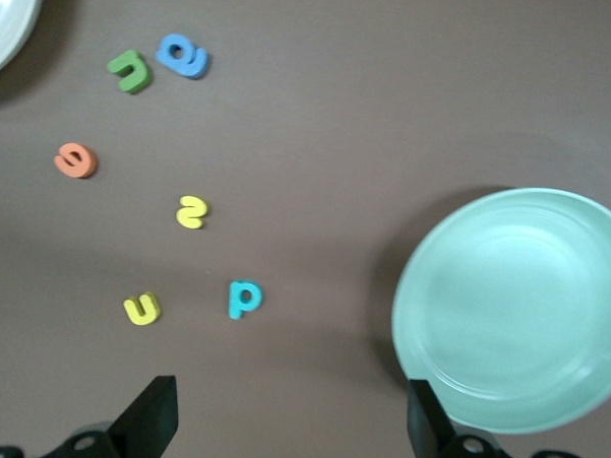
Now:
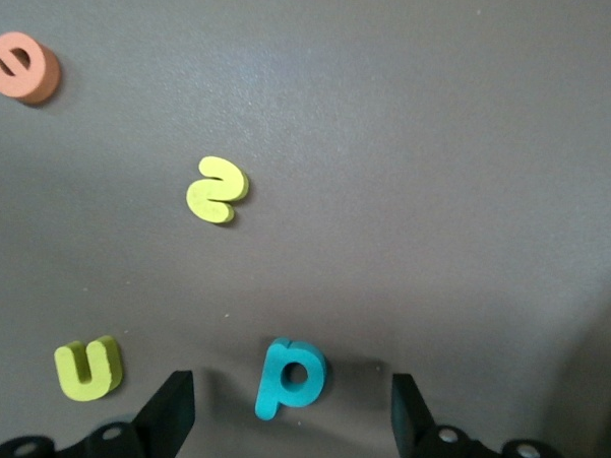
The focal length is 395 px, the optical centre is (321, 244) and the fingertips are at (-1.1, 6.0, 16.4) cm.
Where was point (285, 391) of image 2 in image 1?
[243, 304]
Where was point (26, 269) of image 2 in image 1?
[98, 264]
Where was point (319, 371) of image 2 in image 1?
[258, 292]
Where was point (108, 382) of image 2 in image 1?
[154, 313]
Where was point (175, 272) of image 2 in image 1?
[177, 255]
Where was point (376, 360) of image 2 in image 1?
[286, 283]
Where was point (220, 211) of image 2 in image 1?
[195, 222]
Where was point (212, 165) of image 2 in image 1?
[188, 200]
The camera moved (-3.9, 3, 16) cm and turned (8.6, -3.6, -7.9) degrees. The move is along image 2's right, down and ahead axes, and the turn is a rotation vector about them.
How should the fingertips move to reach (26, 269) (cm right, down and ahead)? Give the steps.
Same point in image 1: (98, 264)
Lens distortion: small
Corrected for the turn = (98, 264) rotated by (-8.6, 3.6, 7.9) degrees = (122, 294)
Shift in x = 122 - 26 = 96 px
Pixels from centre = 122 - 321 = -199 px
Depth = (focal length * move right - pixels from centre * move ahead) / shift = (395 * (-3.9) - (-199) * 16) / 96 = (-1540.5 - (-3184)) / 96 = 1643.5 / 96 = 17.1 cm
Right of the camera = (x - centre x) * depth / focal length = (26 - 321) * 17.1 / 395 = -12.8 cm
Down from the camera = (y - centre y) * depth / focal length = (269 - 244) * 17.1 / 395 = 1.1 cm
From the fingertips = (right, down, depth) - fingertips = (-12.8, 1.1, 17.1) - (-1.1, 6.0, 16.4) = (-11.7, -4.9, 0.7) cm
Between the fingers? no
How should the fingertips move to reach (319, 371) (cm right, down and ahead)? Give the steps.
Same point in image 1: (258, 292)
Lens distortion: small
Corrected for the turn = (258, 292) rotated by (-8.6, 3.6, 7.9) degrees = (272, 345)
Shift in x = 272 - 319 = -47 px
Pixels from centre = 272 - 321 = -49 px
Depth = (focal length * move right - pixels from centre * move ahead) / shift = (395 * (-3.9) - (-49) * 16) / (-47) = (-1540.5 - (-784)) / (-47) = -756.5 / (-47) = 16.1 cm
Right of the camera = (x - centre x) * depth / focal length = (319 - 321) * 16.1 / 395 = -0.1 cm
Down from the camera = (y - centre y) * depth / focal length = (371 - 244) * 16.1 / 395 = 5.2 cm
From the fingertips = (right, down, depth) - fingertips = (-0.1, 5.2, 16.1) - (-1.1, 6.0, 16.4) = (1.0, -0.8, -0.3) cm
Between the fingers? yes
